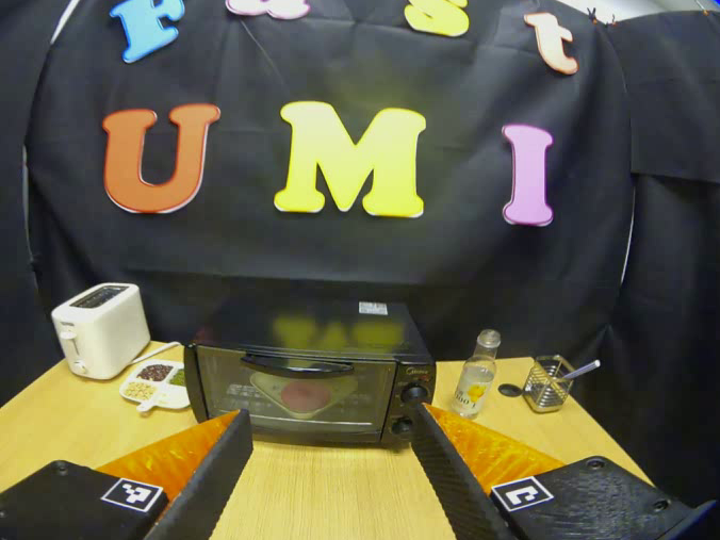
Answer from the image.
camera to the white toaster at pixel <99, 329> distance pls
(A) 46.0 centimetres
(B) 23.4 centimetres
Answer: A
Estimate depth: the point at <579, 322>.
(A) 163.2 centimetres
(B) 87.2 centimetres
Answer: B
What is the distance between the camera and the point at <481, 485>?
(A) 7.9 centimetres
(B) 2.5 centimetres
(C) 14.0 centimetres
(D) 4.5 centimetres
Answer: A
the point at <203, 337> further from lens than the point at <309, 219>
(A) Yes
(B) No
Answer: B
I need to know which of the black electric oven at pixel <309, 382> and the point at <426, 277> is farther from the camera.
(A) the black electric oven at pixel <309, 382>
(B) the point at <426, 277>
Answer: B
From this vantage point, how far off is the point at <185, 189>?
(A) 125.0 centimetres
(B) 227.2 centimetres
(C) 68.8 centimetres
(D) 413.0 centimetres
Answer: C
